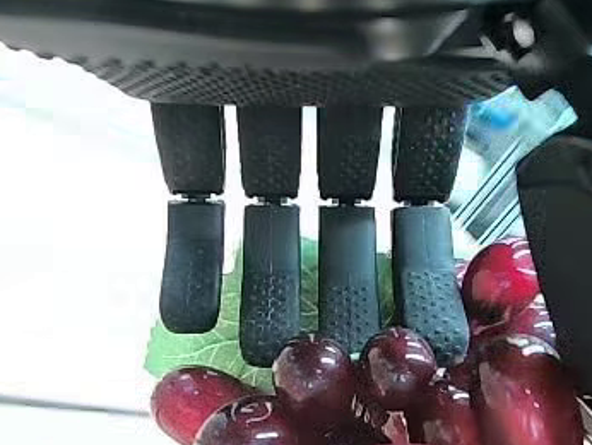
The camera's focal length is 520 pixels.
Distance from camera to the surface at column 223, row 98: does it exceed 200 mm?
No.
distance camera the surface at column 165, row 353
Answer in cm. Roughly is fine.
13 cm.
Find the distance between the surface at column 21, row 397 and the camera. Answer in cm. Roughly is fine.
22 cm.
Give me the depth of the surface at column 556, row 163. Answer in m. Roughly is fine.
0.06 m.
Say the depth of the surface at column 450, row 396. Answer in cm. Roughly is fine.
8 cm.
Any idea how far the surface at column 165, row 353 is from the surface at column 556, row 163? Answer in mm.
102 mm.
